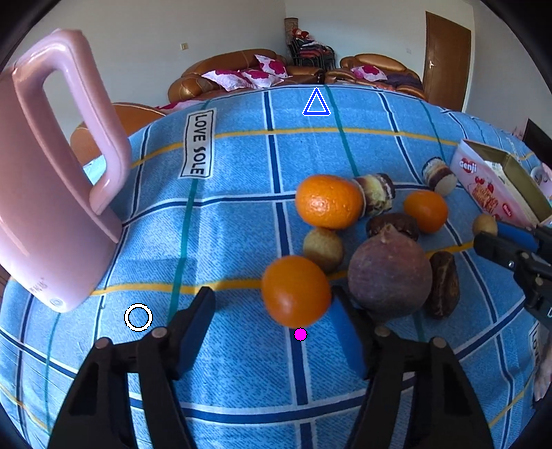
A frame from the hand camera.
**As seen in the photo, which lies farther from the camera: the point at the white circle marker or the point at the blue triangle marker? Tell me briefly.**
The more distant is the point at the blue triangle marker.

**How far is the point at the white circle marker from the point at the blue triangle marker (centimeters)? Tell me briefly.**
It comes to 27.8 cm.

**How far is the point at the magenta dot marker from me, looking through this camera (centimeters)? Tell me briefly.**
Approximately 10.8 cm.

